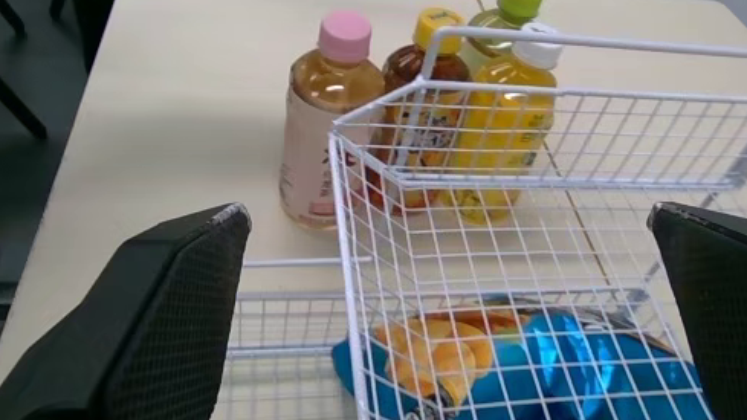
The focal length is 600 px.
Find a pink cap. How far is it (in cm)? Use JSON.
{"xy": [342, 37], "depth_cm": 35.1}
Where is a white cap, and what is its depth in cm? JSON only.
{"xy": [540, 55], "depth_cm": 38.5}
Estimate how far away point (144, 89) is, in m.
0.51
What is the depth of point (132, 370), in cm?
6.0
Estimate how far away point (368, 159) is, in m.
0.26
